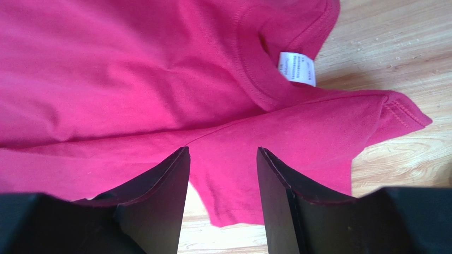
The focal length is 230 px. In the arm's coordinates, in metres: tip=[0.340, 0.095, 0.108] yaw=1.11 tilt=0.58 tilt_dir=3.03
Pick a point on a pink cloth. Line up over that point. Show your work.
Pink cloth: pixel (132, 79)
Going straight down, the gripper lands at: (242, 114)
Gap right in the picture ~ -0.113 m
Gap up in the picture ~ 0.034 m
Picture right, in the arm's axes = (cos(yaw), sin(yaw)) = (cos(1.11), sin(1.11)) = (0.445, 0.896)
Picture up, in the arm's axes = (-sin(yaw), cos(yaw)) = (-0.896, 0.445)
Move = gap right * picture right + gap up * picture up = -0.113 * (0.445, 0.896) + 0.034 * (-0.896, 0.445) = (-0.081, -0.086) m
Goal = tip + move = (0.340, 0.095) + (-0.081, -0.086) = (0.259, 0.009) m
Distance to move = sqrt((-0.081)**2 + (-0.086)**2) = 0.118 m
Lined up already (within 0.02 m)? 0.118 >= 0.02, so no
